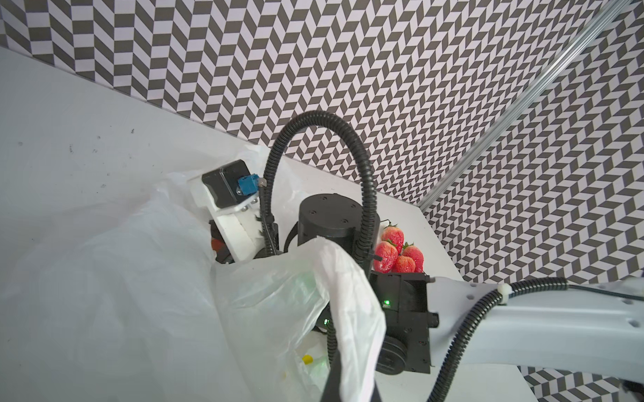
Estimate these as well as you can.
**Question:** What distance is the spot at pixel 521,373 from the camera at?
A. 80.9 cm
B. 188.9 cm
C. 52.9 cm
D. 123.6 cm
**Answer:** C

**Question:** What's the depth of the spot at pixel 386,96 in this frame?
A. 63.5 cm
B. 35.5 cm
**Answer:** A

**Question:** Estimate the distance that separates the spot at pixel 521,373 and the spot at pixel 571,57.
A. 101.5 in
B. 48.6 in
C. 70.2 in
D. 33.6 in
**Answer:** D

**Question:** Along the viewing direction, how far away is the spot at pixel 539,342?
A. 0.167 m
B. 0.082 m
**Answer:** A

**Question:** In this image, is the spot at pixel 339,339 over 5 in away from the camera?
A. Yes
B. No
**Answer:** B

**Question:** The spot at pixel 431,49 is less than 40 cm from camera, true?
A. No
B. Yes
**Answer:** A

